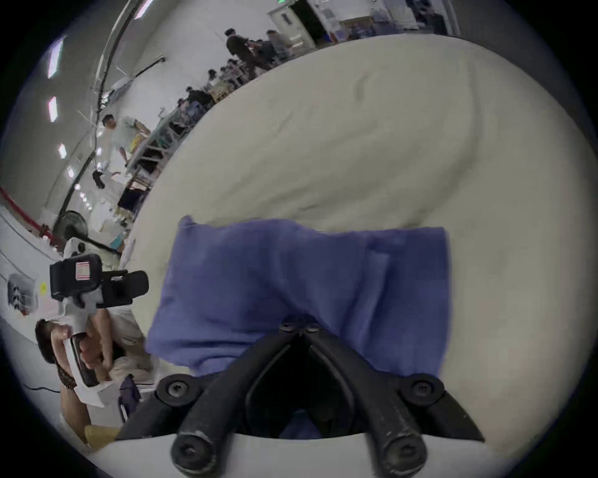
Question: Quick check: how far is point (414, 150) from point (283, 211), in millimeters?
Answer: Roughly 145 mm in a straight line.

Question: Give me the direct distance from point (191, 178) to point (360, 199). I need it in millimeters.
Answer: Best guess: 437 mm.

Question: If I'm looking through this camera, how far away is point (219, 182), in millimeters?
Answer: About 284 mm.

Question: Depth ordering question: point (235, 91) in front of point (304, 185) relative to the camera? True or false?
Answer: False.

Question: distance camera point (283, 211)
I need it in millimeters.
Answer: About 176 mm from the camera.

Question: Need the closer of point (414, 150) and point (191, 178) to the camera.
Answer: Looks like point (414, 150).

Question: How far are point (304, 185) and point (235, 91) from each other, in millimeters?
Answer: Close to 1357 mm.

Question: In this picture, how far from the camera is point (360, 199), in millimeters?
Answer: Estimated at 141 mm.

